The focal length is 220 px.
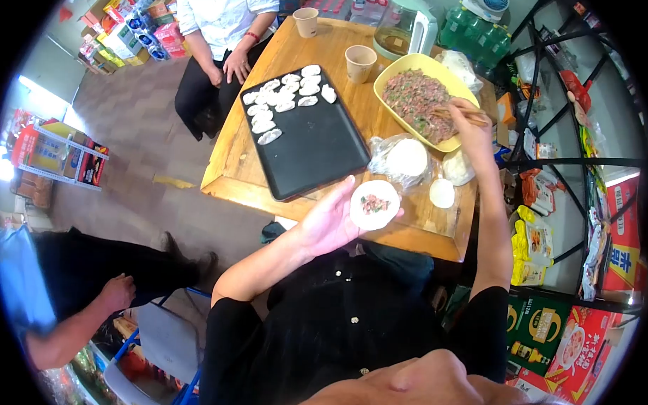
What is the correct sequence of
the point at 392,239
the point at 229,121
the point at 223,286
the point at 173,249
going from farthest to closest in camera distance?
the point at 173,249, the point at 229,121, the point at 392,239, the point at 223,286

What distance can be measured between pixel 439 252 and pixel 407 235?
0.097 meters

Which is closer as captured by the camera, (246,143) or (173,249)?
(246,143)

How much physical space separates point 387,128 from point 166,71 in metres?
2.380

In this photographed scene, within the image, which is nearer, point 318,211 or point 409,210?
point 318,211

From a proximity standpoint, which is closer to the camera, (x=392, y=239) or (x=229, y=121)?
(x=392, y=239)

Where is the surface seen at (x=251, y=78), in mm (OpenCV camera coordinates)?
(-203, -351, 513)

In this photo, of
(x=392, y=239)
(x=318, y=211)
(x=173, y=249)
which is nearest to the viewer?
(x=318, y=211)

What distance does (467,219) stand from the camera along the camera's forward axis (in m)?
0.451

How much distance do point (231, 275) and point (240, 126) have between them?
350 millimetres

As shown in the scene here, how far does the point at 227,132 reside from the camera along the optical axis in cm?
48.7

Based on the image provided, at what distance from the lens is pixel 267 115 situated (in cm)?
47.6

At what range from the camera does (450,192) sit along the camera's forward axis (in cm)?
45.3

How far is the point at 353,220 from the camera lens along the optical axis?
31.9 centimetres

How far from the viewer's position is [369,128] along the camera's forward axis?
0.482 m

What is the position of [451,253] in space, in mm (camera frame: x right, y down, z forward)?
(304, 119, 444)

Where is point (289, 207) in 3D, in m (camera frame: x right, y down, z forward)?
(-0.074, 0.011, 0.458)

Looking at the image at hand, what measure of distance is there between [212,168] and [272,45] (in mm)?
420

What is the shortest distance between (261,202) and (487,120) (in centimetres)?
46.9

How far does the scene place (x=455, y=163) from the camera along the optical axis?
42.4 centimetres

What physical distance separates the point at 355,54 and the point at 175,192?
4.173ft

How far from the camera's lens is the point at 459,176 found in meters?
0.430

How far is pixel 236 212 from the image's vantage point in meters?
1.116
